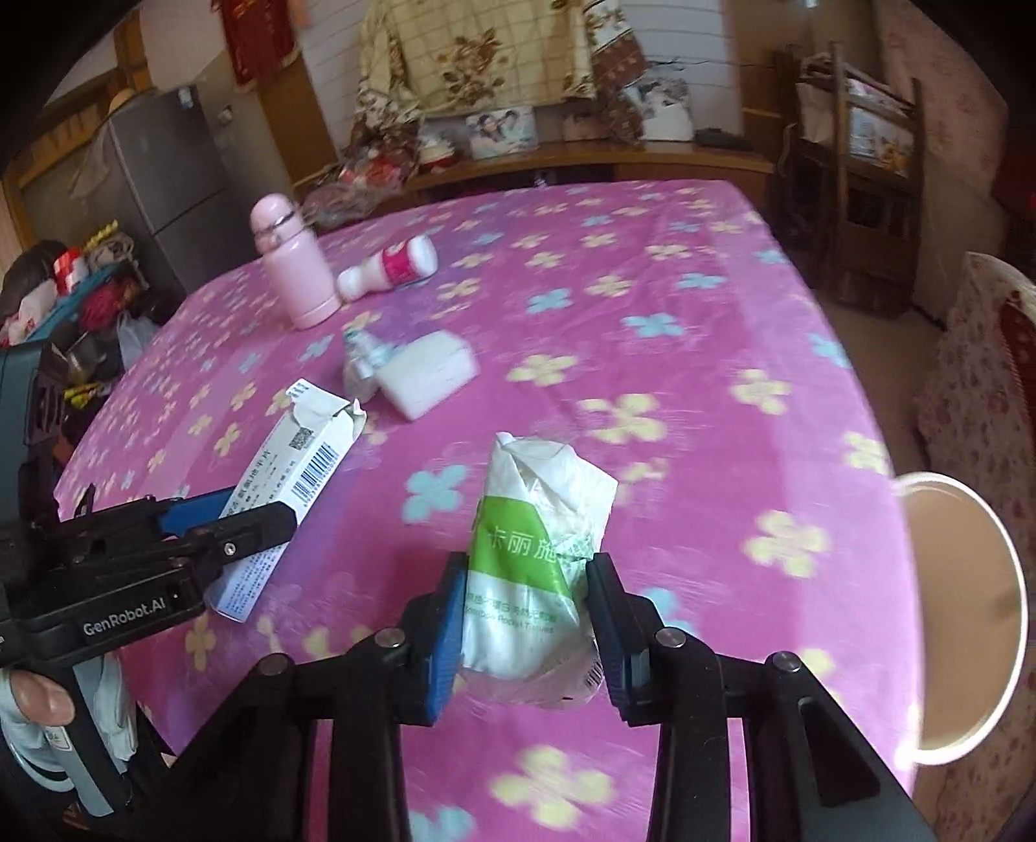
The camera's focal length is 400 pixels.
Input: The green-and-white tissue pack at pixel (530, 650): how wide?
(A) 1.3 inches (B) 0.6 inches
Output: (A)
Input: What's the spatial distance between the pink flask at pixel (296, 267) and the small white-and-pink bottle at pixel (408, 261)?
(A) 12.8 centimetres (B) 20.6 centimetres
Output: (A)
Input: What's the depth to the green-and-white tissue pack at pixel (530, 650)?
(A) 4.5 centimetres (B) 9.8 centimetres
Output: (B)
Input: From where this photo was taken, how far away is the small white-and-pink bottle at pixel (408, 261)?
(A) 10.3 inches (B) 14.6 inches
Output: (B)
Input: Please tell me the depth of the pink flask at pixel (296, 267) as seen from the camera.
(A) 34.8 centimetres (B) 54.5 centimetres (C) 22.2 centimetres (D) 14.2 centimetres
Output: (A)
